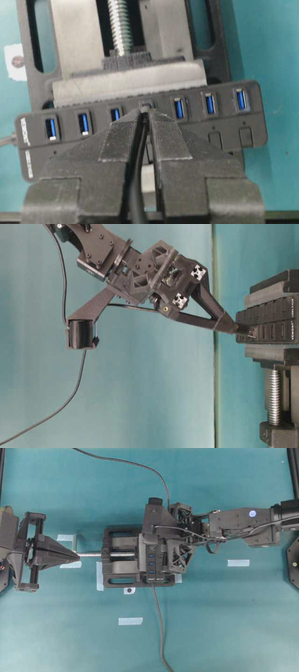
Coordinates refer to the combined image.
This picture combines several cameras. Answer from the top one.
Query: quick q: the fixed hub @ (224, 122) under 0.1 m from the cam? Reply YES or NO.
Result: NO
Query: How much extra depth does the spot at (293, 48) have over the spot at (60, 22)?
Result: The gap is 0.036 m.
Query: Distance of the spot at (158, 32) from the lens?
Result: Depth: 0.225 m.
